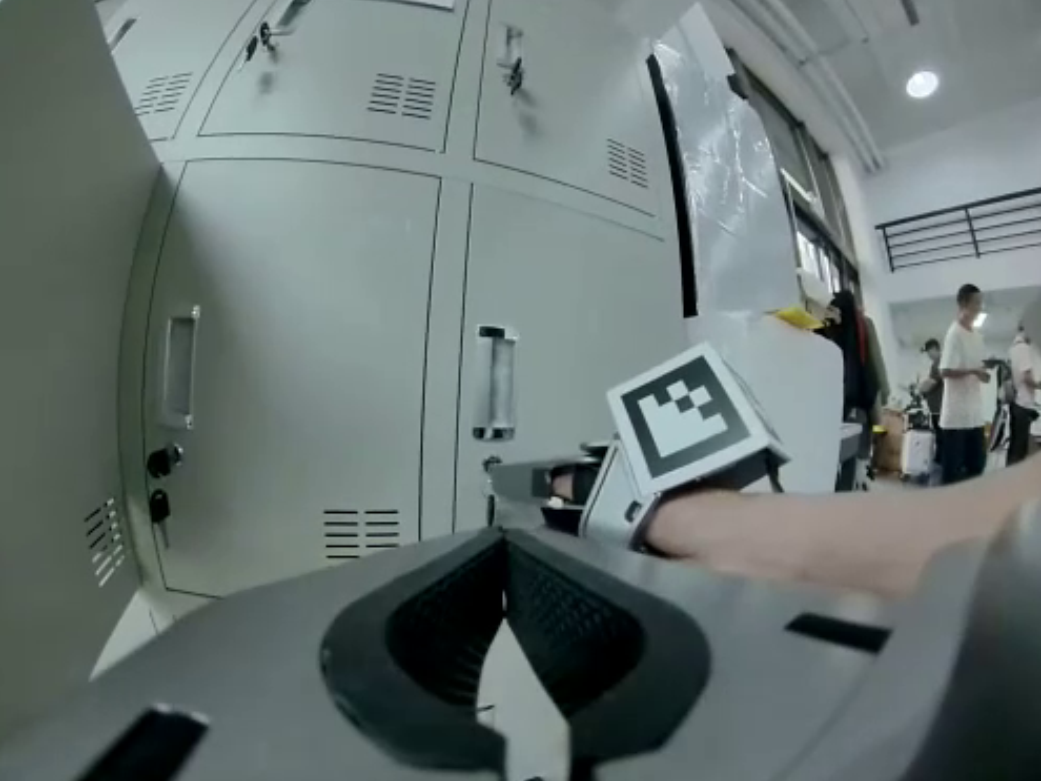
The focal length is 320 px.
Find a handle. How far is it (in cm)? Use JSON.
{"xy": [495, 342], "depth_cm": 29.9}
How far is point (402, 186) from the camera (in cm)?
27.3
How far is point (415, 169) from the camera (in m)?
0.28
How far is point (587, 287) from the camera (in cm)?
33.6
